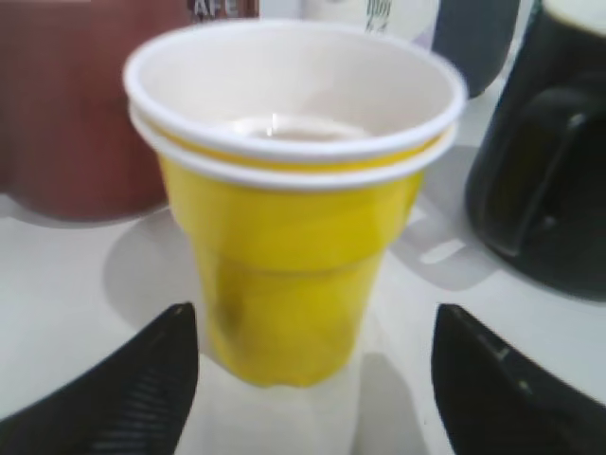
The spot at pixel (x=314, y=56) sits 0.121m from the camera.
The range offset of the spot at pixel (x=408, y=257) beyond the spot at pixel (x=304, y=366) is 0.054m.
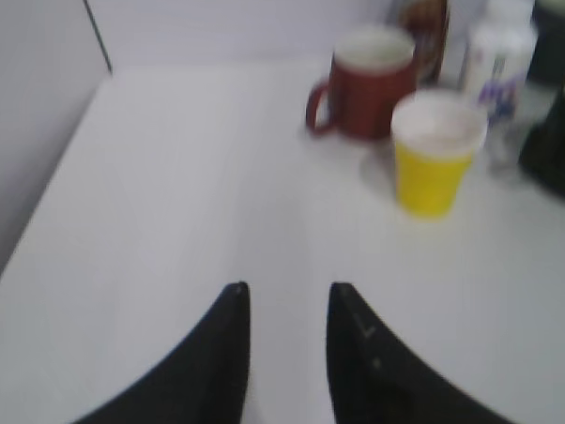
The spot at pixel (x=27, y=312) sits 0.372m from the camera.
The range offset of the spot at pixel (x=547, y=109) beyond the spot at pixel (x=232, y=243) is 0.098m.
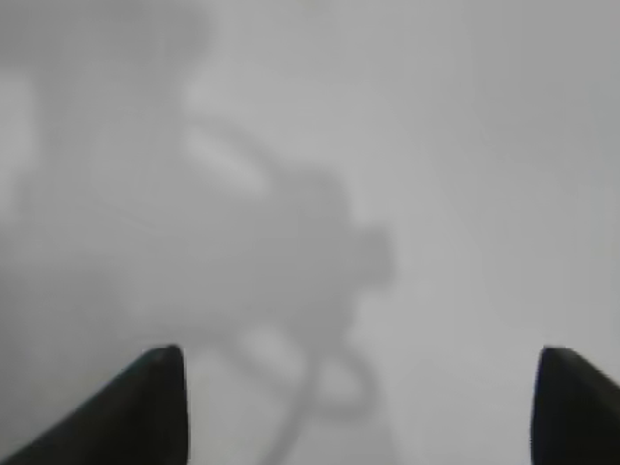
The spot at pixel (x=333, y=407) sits 0.236m from the camera.
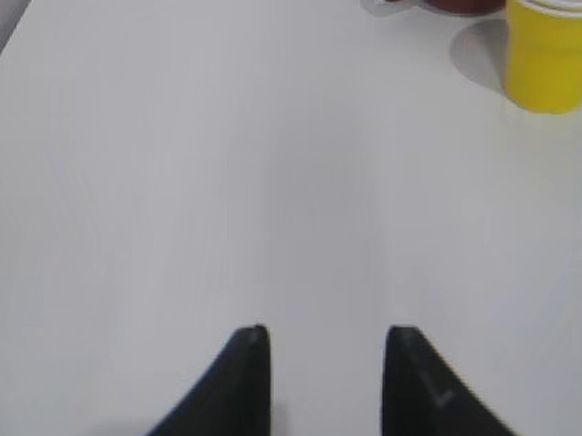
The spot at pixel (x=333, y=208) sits 0.368m from the camera.
